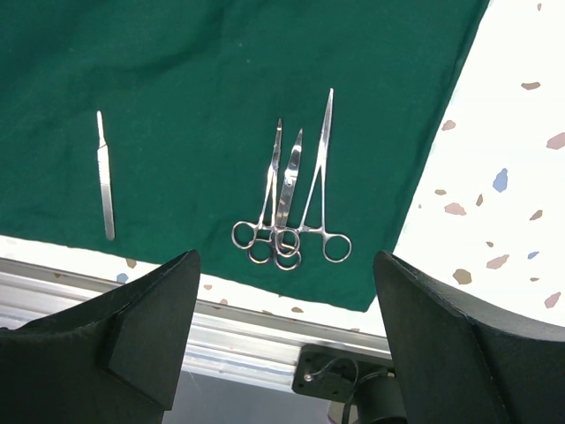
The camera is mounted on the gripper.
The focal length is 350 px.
> does point (x=410, y=357) sit further than 0.2 m away from the lens
(Y/N)
N
> does point (x=380, y=238) sit further than 0.2 m away from the lens
(Y/N)
Y
> does point (x=290, y=330) sit further than 0.22 m away from the lens
(Y/N)
Y
> does point (x=214, y=194) sit further than 0.58 m away from the lens
(Y/N)
N
> does point (x=455, y=276) sit further than 0.2 m away from the lens
(Y/N)
Y
> does point (x=142, y=299) sit further than 0.05 m away from the lens
(Y/N)
Y
> How far is point (x=410, y=357) to point (x=380, y=238)? (in m) No need to be exact.
around 0.23 m
